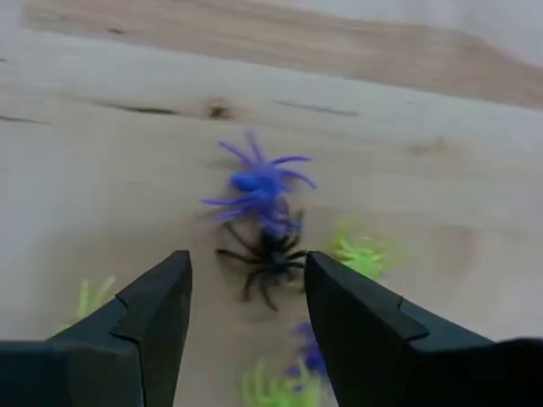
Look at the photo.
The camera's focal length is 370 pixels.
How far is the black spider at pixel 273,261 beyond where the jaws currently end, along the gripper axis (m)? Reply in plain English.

The fingertips would draw level with the black spider at pixel 273,261 after a forward move of 0.008 m.

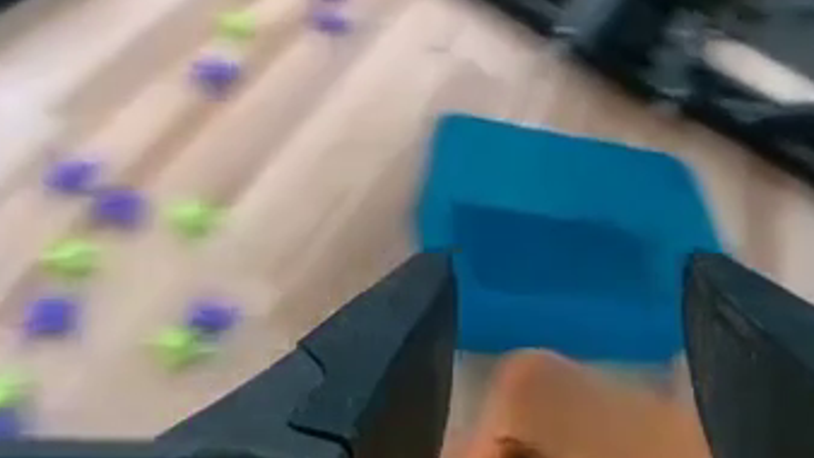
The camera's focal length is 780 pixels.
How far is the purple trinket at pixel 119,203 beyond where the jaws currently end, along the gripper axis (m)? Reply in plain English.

The fingertips would draw level with the purple trinket at pixel 119,203 after a forward move of 0.279 m.

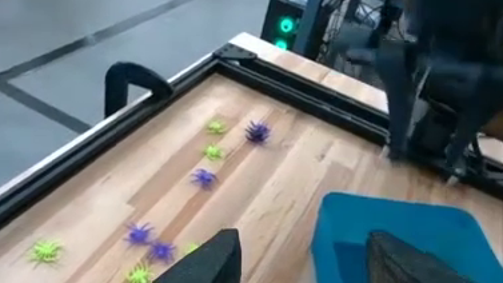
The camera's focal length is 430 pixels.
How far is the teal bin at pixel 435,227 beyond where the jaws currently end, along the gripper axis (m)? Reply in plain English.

The fingertips would draw level with the teal bin at pixel 435,227 after a forward move of 0.356 m.

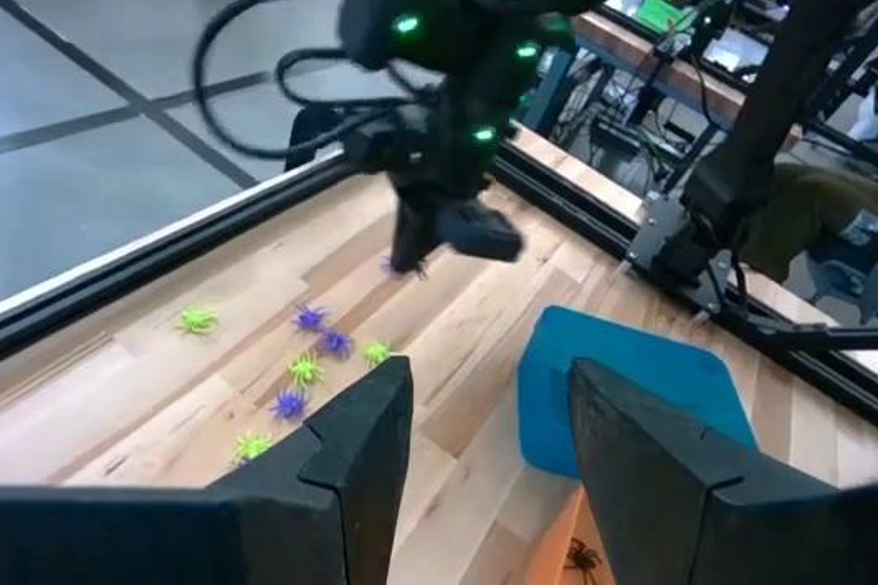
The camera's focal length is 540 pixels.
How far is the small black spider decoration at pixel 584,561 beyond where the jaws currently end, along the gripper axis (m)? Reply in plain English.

The fingertips would draw level with the small black spider decoration at pixel 584,561 after a forward move of 0.199 m.

